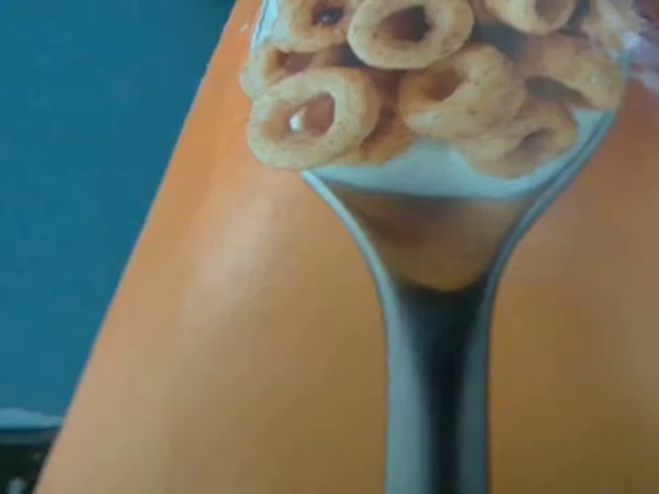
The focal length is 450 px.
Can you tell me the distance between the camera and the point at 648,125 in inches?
2.63

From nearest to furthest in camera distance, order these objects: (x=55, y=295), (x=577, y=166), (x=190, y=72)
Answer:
(x=577, y=166) < (x=55, y=295) < (x=190, y=72)

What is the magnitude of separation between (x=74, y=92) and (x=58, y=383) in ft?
0.776

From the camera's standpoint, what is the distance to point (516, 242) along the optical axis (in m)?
0.063

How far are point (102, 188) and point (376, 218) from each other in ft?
1.189

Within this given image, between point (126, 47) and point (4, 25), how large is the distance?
97mm

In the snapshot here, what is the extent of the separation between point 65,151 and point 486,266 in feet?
1.315

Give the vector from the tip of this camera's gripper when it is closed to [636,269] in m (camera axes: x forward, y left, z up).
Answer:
(-0.049, -0.025, 0.017)

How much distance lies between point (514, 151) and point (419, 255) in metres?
0.022

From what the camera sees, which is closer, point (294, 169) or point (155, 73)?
point (294, 169)

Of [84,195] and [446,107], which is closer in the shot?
[446,107]

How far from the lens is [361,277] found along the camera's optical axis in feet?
0.211

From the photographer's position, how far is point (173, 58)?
40.7 cm

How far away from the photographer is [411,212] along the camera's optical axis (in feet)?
0.217

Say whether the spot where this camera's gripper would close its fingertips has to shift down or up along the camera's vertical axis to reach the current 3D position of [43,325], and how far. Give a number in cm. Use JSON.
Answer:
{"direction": "down", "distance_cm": 3.8}

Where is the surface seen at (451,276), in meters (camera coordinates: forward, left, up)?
(0.063, -0.018, -0.004)

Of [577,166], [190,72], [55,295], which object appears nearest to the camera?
[577,166]

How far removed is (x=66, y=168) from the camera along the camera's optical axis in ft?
1.223

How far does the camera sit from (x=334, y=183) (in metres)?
0.069

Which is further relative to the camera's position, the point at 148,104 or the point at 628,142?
the point at 148,104

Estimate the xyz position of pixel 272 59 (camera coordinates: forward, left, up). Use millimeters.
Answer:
(78, 10, 32)

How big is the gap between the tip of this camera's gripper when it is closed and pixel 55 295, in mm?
328

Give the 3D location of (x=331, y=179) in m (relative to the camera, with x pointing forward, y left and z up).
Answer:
(0.069, 0.000, 0.010)

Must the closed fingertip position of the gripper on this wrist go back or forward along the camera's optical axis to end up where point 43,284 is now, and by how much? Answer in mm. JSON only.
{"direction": "forward", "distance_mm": 240}

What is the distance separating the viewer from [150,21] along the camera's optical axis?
0.413 meters

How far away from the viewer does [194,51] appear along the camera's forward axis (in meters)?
0.410
